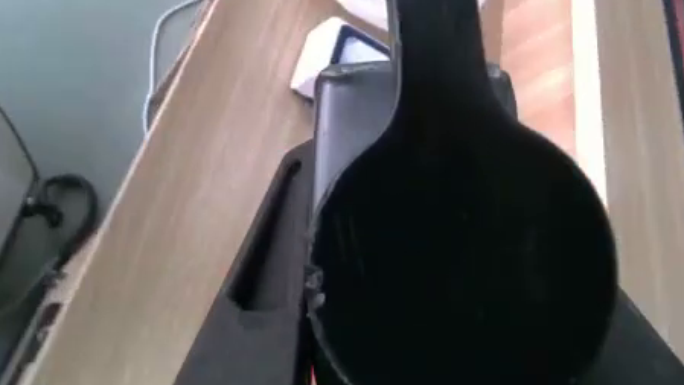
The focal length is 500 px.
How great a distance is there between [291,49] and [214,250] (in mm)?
270

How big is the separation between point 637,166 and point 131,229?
461 mm

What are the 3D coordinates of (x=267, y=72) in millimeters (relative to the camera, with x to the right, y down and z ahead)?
(-85, -139, 574)

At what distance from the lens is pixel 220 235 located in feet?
1.589

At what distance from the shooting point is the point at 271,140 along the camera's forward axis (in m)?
0.551

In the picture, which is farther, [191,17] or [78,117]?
[191,17]

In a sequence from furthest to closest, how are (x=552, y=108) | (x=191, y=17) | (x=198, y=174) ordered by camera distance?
(x=191, y=17) > (x=552, y=108) > (x=198, y=174)

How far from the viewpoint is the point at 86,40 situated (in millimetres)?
1187

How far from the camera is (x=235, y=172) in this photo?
51.4cm

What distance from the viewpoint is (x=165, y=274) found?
0.444 m

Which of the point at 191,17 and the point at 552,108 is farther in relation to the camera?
the point at 191,17

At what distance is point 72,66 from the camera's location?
115.1 centimetres

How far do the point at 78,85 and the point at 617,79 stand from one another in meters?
1.100

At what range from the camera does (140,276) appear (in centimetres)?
43.2

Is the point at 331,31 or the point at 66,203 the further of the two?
the point at 66,203

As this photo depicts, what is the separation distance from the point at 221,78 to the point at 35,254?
2.356 ft

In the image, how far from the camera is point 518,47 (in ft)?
2.854

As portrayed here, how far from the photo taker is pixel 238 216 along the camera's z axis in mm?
502

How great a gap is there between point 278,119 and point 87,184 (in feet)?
2.375

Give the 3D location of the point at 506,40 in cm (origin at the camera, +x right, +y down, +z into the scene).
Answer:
(30.2, -27.9, 90.3)

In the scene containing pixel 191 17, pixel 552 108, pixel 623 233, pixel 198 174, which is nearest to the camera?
pixel 623 233

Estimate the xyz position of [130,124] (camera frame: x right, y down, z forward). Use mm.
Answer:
(-501, -164, 1193)

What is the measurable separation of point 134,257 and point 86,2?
103.5 cm
